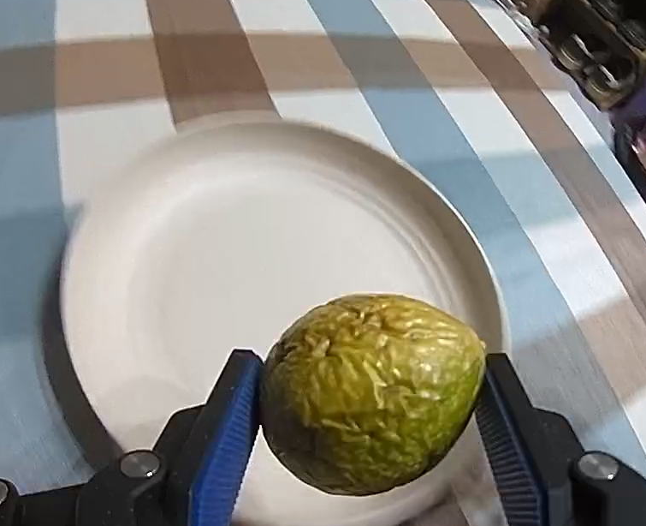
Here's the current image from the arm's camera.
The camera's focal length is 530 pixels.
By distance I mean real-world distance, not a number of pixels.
The spot at (x=196, y=30) and the spot at (x=257, y=52): distance? A rough figure will do. Tell me briefly.
Answer: About 53mm apart.
Estimate the camera's range to the spot at (x=642, y=230). A rough figure will do. Tell me briefly.
Answer: It's 428mm away.
What's the z-distance of the spot at (x=196, y=30) from the camera? A rough figure will do. Tell me briefly.
Answer: It's about 377mm away.
distance camera the spot at (x=427, y=486)
A rough figure will do. Tell me briefly.
Answer: Maybe 224mm.
Which is the far one, the spot at (x=257, y=52) or the spot at (x=251, y=525)? Tell me briefly.
Answer: the spot at (x=257, y=52)
Give me the depth of the spot at (x=483, y=155). A rough figure will do. Tell me briefly.
Answer: Roughly 404mm from the viewpoint.
Estimate depth: the spot at (x=258, y=269). A rough figure will do. Tell me briefly.
Answer: The camera is 283mm from the spot at (x=258, y=269).
